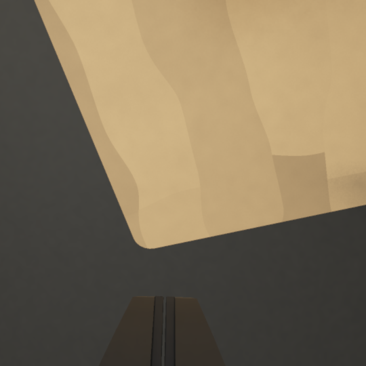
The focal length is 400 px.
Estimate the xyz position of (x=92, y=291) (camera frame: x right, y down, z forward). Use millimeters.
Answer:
(-67, 81, 294)

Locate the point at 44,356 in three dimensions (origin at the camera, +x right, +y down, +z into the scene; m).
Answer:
(-0.118, 0.148, 0.334)

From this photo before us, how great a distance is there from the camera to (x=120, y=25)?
20.0cm

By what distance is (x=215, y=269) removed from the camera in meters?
0.283

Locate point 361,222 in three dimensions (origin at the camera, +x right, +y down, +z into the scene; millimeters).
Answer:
(115, 26, 263)

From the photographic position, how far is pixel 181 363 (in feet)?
0.288

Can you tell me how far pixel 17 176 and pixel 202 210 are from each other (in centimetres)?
11.8

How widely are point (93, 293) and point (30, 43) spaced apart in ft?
0.594

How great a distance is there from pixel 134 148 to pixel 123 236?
67mm

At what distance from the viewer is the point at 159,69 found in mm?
211

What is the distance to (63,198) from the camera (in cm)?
25.2

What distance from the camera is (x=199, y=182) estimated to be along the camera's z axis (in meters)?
0.246

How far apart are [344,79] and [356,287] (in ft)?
0.515

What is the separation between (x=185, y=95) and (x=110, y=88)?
0.134 ft

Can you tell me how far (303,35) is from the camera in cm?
20.3

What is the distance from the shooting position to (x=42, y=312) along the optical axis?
30.6 centimetres

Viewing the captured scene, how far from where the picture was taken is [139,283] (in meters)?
0.290
